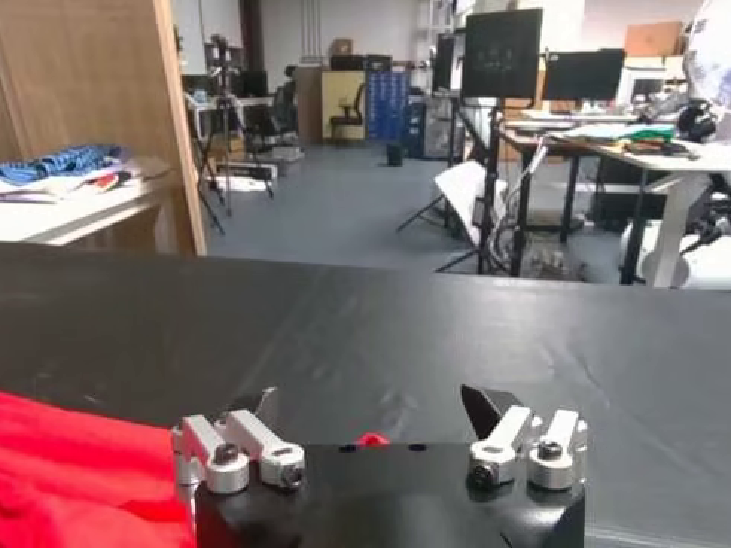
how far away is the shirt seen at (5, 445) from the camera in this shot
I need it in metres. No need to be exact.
Approximately 0.29 metres.
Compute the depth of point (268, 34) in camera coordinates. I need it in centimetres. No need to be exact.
Approximately 667 centimetres.
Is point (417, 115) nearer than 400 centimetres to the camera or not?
No.
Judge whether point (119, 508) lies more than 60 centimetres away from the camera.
No.
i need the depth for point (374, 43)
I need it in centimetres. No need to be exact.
Approximately 679 centimetres.
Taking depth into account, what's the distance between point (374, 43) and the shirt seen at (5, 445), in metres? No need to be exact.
Approximately 7.28 metres.
